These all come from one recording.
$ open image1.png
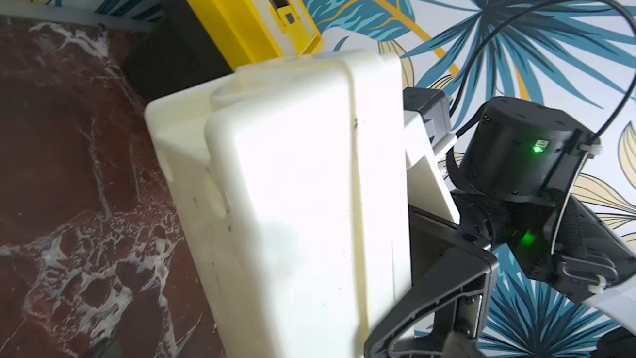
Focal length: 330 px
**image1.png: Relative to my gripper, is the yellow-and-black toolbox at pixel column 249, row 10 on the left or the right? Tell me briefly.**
I'm going with left.

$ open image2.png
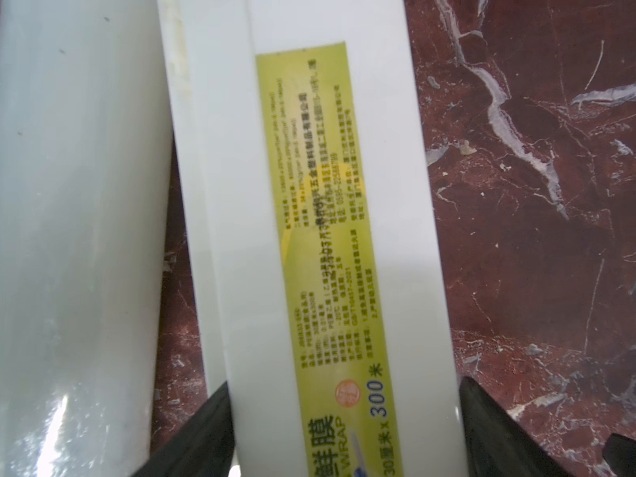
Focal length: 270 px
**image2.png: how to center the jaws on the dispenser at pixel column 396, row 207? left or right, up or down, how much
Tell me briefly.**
Move 15 mm to the right and 60 mm up.

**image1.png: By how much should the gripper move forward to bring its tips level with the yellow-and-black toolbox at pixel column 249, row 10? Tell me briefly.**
311 mm or so.

